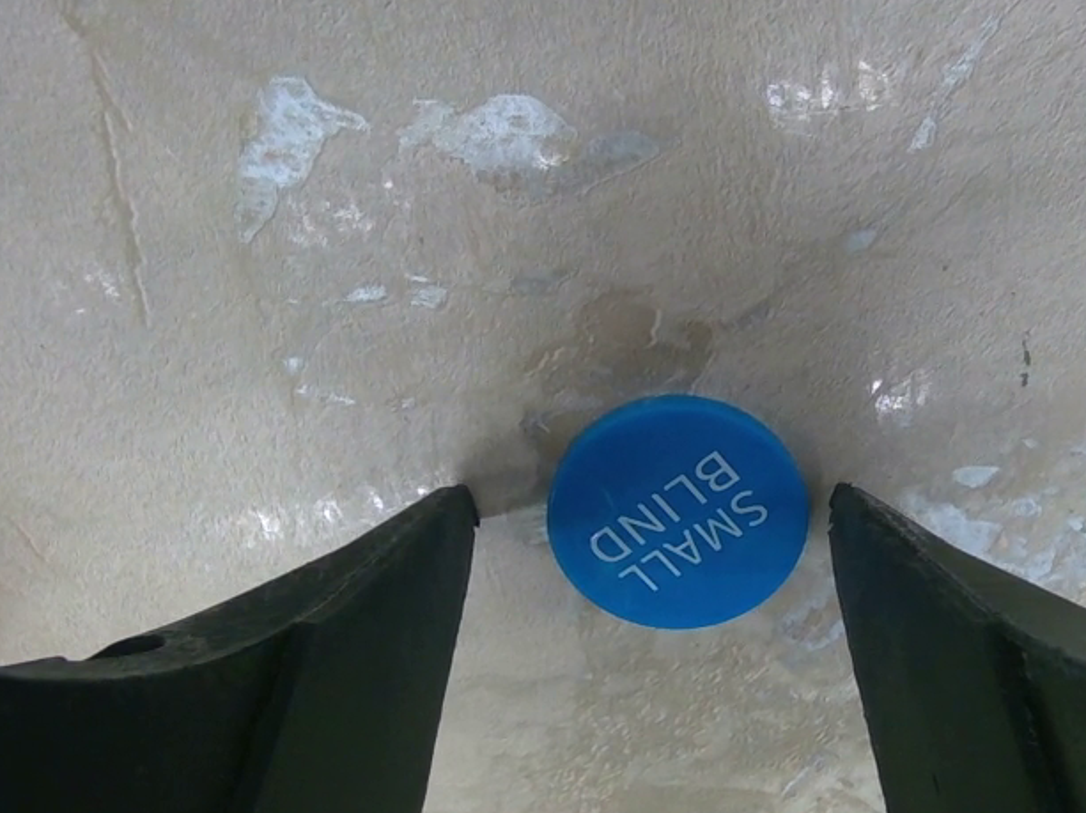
Looking at this photo, what's the depth of the blue button @ (681, 493)? Roughly is fine. Tell me briefly.

Approximately 144 mm.

I'm curious how wide the blue button @ (681, 493) is. Roughly is fine. Tell me briefly.

I'd put it at 49 mm.

